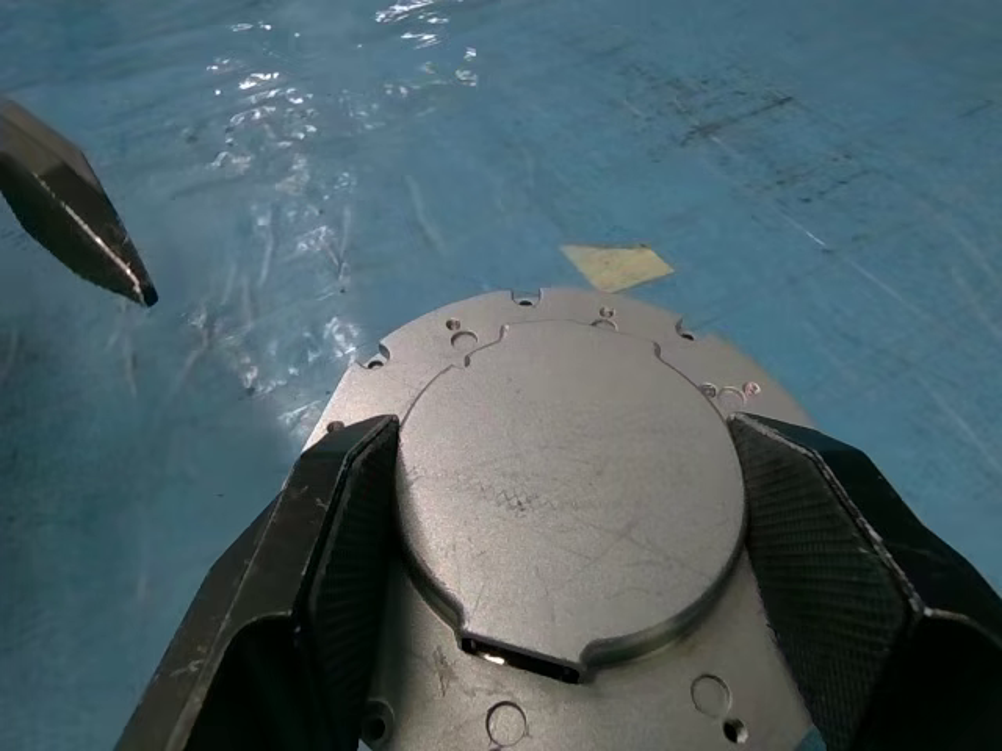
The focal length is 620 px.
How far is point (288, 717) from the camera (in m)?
0.063
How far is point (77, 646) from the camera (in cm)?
13.4
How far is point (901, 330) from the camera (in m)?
0.166
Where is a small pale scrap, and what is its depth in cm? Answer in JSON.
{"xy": [614, 269], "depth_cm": 19.4}
